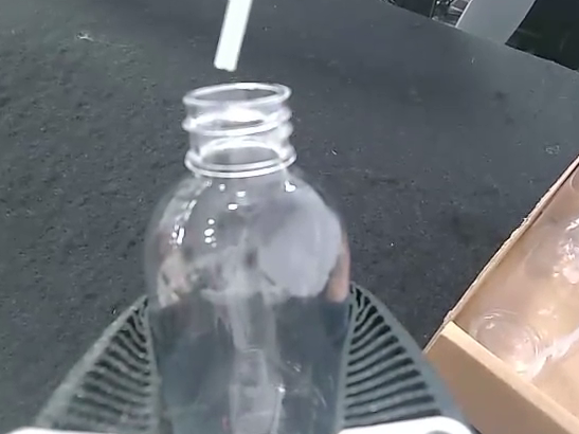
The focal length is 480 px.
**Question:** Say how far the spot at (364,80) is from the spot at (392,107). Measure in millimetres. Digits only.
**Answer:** 34

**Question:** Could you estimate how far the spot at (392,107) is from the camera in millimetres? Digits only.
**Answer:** 355

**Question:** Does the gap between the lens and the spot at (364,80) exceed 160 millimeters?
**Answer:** yes

